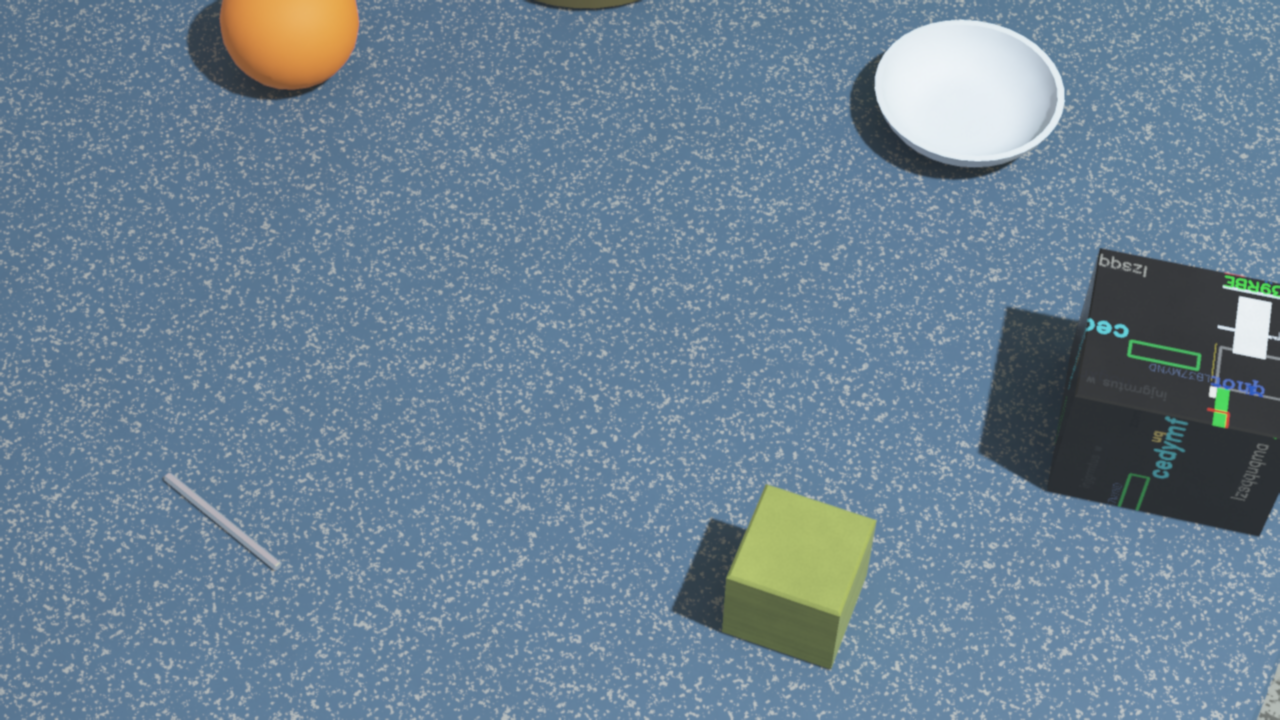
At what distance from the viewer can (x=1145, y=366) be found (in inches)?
34.69

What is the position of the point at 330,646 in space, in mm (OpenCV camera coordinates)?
(-124, 115, 888)

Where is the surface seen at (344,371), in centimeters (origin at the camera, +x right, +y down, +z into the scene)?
(-12.9, 0.5, 96.6)

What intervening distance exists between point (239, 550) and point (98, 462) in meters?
0.077

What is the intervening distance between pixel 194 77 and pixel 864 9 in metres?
0.329

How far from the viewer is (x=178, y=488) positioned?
3.040ft

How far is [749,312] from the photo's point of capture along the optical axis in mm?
985

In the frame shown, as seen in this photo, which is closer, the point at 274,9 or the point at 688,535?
the point at 688,535

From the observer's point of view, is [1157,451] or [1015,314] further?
[1015,314]

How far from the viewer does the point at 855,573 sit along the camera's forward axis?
857 millimetres

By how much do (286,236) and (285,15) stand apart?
10.2cm

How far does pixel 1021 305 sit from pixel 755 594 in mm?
216

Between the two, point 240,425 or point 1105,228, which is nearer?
point 240,425

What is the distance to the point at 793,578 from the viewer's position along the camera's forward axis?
854mm

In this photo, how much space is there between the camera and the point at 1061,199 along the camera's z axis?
102.4 centimetres

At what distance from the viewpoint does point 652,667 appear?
0.883 metres

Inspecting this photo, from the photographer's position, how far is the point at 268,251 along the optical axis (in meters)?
1.004
